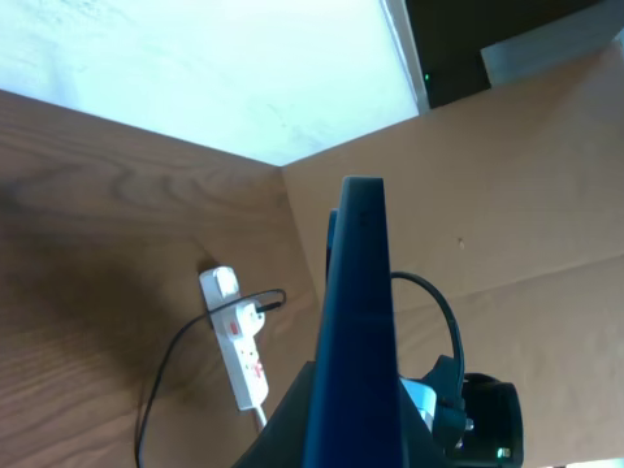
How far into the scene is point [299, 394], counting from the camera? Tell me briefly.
Measured from the camera, point [299, 394] is 7.5 centimeters away.
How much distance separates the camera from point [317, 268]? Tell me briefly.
The z-distance from the camera to point [317, 268] is 102.3 centimeters.
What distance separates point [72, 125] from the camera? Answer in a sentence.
From the viewpoint of this photo, point [72, 125] is 49.5 centimeters away.
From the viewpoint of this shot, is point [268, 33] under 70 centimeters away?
Yes
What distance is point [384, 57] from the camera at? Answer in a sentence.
The distance from the camera to point [384, 57] comes out to 57.2 centimeters.
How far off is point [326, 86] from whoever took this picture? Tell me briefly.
The distance between the lens and point [326, 86] is 61.5 centimeters.
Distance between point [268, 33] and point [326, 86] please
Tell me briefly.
Between point [268, 33] and point [326, 86], the distance is 18.7 centimeters.
